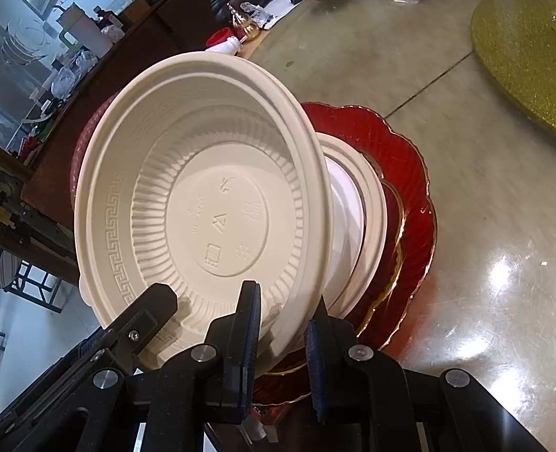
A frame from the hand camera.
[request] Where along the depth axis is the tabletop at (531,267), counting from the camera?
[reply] 0.166 m
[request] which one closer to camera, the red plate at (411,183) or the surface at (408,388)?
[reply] the surface at (408,388)
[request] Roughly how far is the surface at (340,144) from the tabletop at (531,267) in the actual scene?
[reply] 0.156 m
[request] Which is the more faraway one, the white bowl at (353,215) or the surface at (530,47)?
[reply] the surface at (530,47)
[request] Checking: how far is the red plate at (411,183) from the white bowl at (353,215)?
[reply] 0.036 m
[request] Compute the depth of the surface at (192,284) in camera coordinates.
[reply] 0.171 m
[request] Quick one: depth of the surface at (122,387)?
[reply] 0.066 m
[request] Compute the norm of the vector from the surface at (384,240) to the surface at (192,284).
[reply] 0.103 m
